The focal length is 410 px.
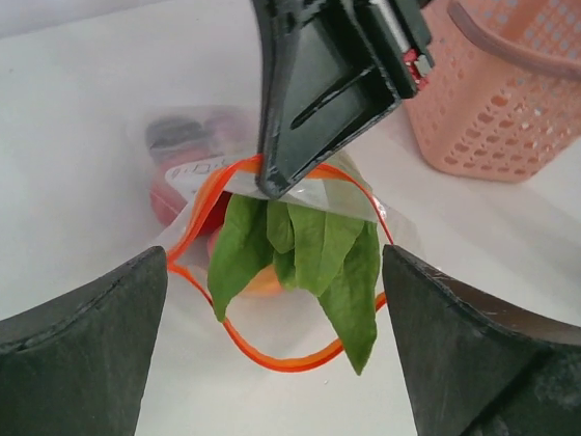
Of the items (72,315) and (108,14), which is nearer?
(72,315)

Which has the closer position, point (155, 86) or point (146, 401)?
point (146, 401)

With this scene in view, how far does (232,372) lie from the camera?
12.06 inches

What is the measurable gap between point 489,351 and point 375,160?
42.3cm

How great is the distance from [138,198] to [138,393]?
0.960ft

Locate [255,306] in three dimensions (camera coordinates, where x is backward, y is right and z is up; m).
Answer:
(-0.341, -0.029, -0.074)

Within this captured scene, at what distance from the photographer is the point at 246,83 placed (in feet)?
1.73

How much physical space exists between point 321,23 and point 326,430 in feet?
0.88

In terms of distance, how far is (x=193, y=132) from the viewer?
0.45m

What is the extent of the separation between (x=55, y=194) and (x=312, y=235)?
27.5 centimetres

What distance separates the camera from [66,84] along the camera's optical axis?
0.46 meters

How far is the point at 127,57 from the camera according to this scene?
513 millimetres

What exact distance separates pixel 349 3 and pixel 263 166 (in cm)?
8.3

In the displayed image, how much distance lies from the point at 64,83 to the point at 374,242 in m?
0.42

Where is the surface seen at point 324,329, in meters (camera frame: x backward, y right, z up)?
(-0.341, 0.028, -0.093)

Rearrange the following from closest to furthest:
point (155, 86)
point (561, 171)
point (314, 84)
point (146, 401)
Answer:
point (314, 84) < point (146, 401) < point (155, 86) < point (561, 171)

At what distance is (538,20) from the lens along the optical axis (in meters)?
0.54

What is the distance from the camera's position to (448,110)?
435mm

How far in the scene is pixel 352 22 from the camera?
7.06 inches

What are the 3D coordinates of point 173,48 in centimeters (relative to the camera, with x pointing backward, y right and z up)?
(-54.7, -16.2, 23.5)

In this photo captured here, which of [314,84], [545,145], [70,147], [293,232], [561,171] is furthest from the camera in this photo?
[561,171]

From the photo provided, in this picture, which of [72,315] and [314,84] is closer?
[72,315]

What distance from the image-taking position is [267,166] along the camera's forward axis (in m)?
0.19
